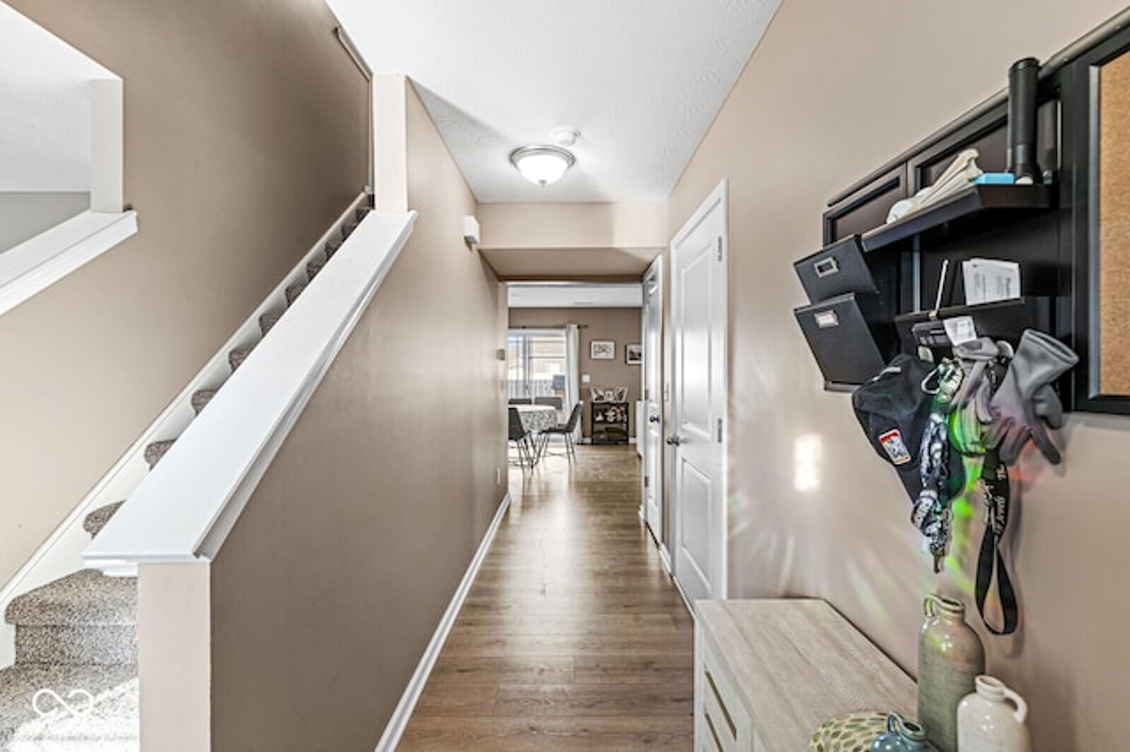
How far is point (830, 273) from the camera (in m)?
1.063
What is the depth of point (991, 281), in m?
0.725
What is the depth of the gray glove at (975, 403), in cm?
70.0
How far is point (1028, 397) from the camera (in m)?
0.647
